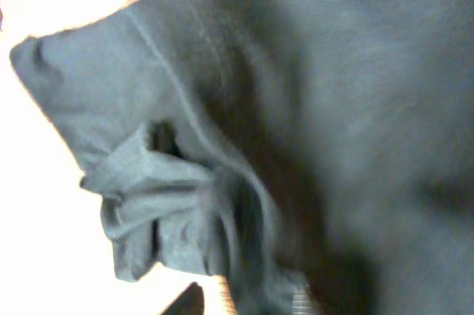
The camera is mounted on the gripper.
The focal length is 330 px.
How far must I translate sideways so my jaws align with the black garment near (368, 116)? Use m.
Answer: 0.058 to the right
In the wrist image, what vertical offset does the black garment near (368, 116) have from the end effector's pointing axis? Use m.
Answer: 0.033 up
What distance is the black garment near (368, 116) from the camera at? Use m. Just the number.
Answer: 0.162
